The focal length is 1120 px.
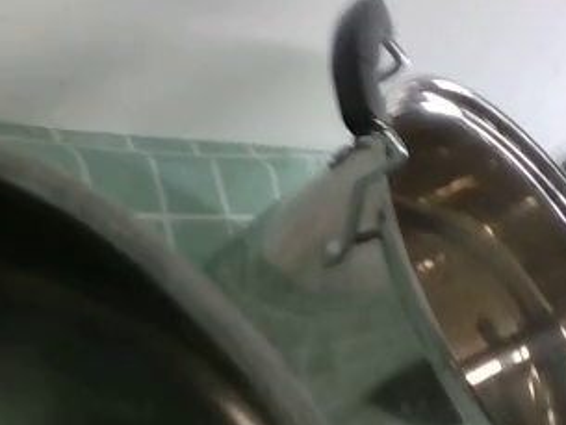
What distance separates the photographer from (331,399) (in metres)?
0.415

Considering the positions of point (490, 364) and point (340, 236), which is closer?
point (340, 236)

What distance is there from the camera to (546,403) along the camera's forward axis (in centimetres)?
56.1

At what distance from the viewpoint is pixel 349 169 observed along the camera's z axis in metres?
0.408

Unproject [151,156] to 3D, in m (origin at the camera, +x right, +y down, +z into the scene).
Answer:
(-0.062, -0.026, 0.527)

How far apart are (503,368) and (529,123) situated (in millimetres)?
222

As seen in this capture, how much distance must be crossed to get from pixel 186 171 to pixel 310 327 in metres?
0.151

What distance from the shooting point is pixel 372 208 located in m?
0.396

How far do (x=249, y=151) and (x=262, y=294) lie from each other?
16.9cm

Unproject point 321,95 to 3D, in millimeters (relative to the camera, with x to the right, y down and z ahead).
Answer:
(19, -58, 567)

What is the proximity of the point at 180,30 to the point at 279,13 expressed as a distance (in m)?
0.046

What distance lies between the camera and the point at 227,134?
0.568m

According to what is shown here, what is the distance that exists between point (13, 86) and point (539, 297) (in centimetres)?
28.5

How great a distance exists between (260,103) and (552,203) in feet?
0.485

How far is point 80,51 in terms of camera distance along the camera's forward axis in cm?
43.7

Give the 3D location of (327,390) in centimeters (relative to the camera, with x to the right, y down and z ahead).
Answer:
(1.7, 6.7, 41.5)

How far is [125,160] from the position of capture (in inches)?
20.14

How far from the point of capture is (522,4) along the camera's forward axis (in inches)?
22.74

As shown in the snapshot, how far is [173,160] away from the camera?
53.9cm

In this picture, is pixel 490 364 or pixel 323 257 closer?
pixel 323 257
